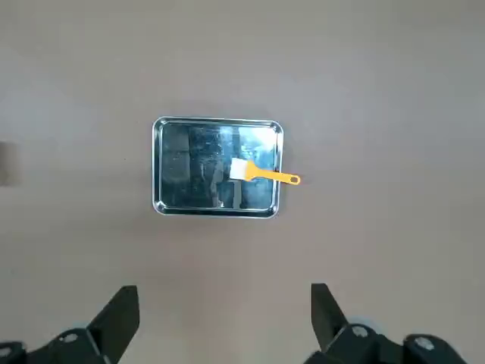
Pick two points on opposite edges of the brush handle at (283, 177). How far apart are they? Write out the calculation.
Actual span ≈ 9.1 cm
Edges: (258, 173), (299, 180)
Span in pixels = sqrt((299 - 258)^2 + (180 - 173)^2) = 42 px
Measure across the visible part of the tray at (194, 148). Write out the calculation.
Actual span ≈ 20.4 cm
Edges: (214, 215), (218, 119)
Span in pixels = sqrt((218 - 214)^2 + (215 - 119)^2) = 96 px
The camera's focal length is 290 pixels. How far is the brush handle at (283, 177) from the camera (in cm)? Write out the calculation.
Distance = focal length * actual span / span in pixels = 290 * 9.1 / 42 = 62.8 cm
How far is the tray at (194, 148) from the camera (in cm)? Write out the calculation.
Distance = focal length * actual span / span in pixels = 290 * 20.4 / 96 = 61.6 cm
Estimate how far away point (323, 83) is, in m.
0.60
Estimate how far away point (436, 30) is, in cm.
58.7
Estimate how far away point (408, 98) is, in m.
0.61
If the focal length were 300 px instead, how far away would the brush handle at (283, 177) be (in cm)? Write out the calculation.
Distance = focal length * actual span / span in pixels = 300 * 9.1 / 42 = 65.0 cm
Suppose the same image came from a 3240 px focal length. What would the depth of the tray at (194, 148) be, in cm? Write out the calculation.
Distance = focal length * actual span / span in pixels = 3240 * 20.4 / 96 = 688.5 cm
